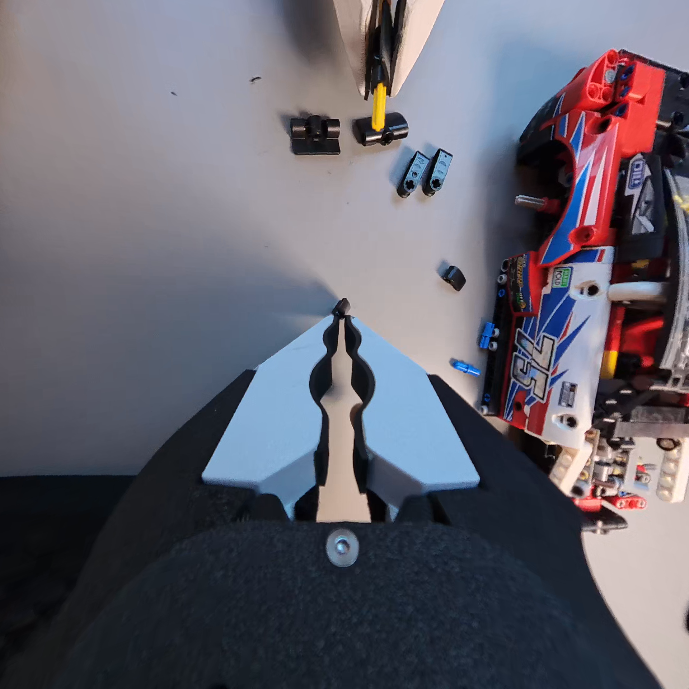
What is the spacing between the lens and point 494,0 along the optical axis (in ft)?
0.518

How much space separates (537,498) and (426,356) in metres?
0.115

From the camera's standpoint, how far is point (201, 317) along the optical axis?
14.6 cm

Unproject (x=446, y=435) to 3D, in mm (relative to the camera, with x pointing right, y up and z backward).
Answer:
(26, -23, -74)

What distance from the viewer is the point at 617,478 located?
168 mm

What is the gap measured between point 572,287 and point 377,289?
0.095 meters

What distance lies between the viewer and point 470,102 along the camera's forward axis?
161 mm

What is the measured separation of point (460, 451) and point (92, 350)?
165 millimetres

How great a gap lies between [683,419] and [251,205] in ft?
0.800

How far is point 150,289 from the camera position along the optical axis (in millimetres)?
140

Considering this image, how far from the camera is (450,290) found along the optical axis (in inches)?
6.73

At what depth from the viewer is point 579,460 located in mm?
147

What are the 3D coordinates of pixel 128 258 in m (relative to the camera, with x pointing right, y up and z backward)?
(-0.102, 0.041, -0.137)

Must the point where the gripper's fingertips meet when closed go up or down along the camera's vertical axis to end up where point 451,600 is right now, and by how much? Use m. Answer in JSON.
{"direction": "down", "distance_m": 0.053}

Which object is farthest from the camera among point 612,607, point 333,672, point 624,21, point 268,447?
point 612,607

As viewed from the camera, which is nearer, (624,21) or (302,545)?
(302,545)

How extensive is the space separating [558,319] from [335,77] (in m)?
0.167

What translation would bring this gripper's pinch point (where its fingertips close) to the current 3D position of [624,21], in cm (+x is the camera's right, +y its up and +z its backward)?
(16.9, 18.0, -2.1)

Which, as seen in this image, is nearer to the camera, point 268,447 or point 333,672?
point 333,672

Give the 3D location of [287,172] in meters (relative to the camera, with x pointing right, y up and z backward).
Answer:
(-0.029, 0.087, -0.147)

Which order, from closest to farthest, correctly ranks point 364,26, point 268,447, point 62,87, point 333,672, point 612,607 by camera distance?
point 333,672 < point 268,447 < point 364,26 < point 62,87 < point 612,607

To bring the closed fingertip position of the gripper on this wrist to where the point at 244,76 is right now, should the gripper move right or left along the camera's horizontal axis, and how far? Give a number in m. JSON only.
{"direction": "left", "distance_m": 0.048}

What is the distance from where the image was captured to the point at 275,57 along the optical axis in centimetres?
14.0

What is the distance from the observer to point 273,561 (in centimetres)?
4.8

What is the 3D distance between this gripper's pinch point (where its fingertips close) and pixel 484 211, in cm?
10.5

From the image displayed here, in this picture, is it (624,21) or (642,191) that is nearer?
(642,191)
